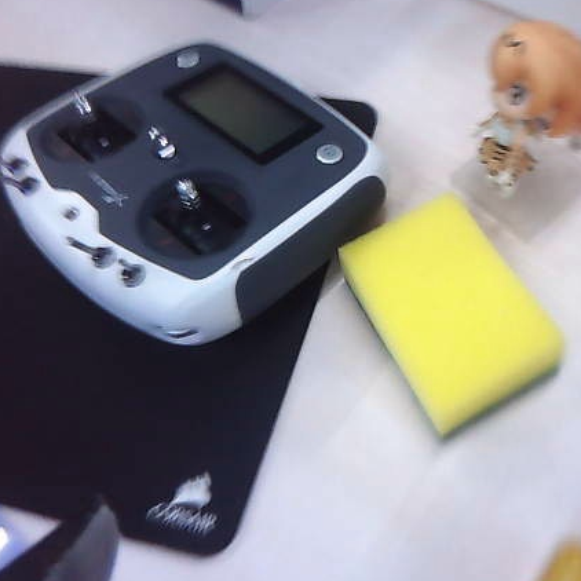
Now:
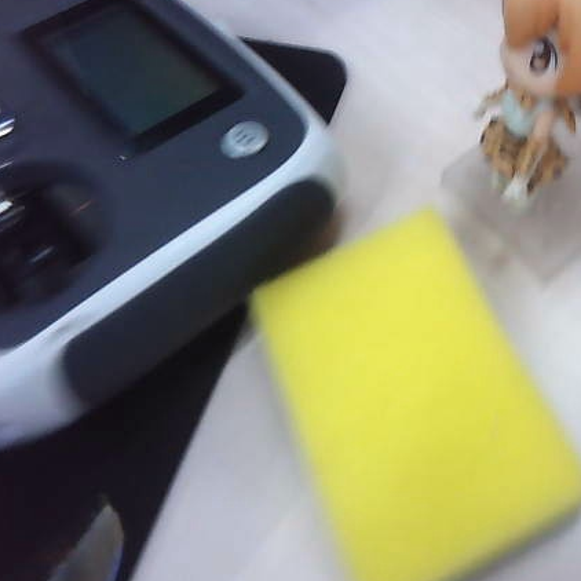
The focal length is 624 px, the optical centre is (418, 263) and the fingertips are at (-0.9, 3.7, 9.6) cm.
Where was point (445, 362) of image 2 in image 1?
[471, 279]
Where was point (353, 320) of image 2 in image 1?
[409, 259]
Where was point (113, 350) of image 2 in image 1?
[261, 282]
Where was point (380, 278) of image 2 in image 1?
[424, 234]
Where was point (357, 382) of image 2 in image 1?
[416, 294]
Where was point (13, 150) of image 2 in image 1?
[181, 162]
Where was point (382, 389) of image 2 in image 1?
[433, 297]
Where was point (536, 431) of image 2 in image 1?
[530, 313]
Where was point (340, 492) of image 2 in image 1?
[414, 356]
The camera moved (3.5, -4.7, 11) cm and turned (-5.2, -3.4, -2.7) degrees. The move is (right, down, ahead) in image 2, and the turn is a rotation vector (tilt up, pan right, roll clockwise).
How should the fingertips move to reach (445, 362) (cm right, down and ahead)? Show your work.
Same point in image 1: (471, 279)
Lens distortion: small
With the camera's turn undone = (471, 279) rotated by (5.2, 3.4, 2.7) degrees = (509, 226)
Parallax in y = 226 - 362 = -136 px
Pixels from centre = 226 - 263 = -37 px
Depth = (focal length × move down - pixels from centre × move ahead) / parallax = (624 × (-4.7) - (-37) × 11) / (-136) = (-2932.8 - (-407)) / (-136) = -2525.8 / (-136) = 18.6 cm
Right of the camera = (x - centre x) × depth / focal length = (445 - 418) × 18.6 / 624 = 0.8 cm
Down from the camera = (y - centre y) × depth / focal length = (362 - 263) × 18.6 / 624 = 3.0 cm
From the fingertips = (right, down, depth) - fingertips = (0.8, 3.0, 18.6) - (-0.9, 3.7, 9.6) = (1.7, -0.7, 9.0) cm
Would closing now pinch that exact spot? no
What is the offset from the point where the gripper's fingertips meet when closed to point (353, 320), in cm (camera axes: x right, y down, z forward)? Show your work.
Same point in image 1: (409, 259)
Lens distortion: small
With the camera's turn undone = (409, 259) rotated by (5.2, 3.4, 2.7) degrees = (448, 203)
Parallax in y = 203 - 320 = -117 px
Pixels from centre = 203 - 263 = -60 px
Depth = (focal length × move down - pixels from centre × move ahead) / parallax = (624 × (-4.7) - (-60) × 11) / (-117) = (-2932.8 - (-660)) / (-117) = -2272.8 / (-117) = 19.4 cm
Right of the camera = (x - centre x) × depth / focal length = (353 - 418) × 19.4 / 624 = -2.0 cm
Down from the camera = (y - centre y) × depth / focal length = (320 - 263) × 19.4 / 624 = 1.8 cm
From the fingertips = (right, down, depth) - fingertips = (-2.0, 1.8, 19.4) - (-0.9, 3.7, 9.6) = (-1.1, -1.9, 9.8) cm
Would closing now pinch that exact spot? no
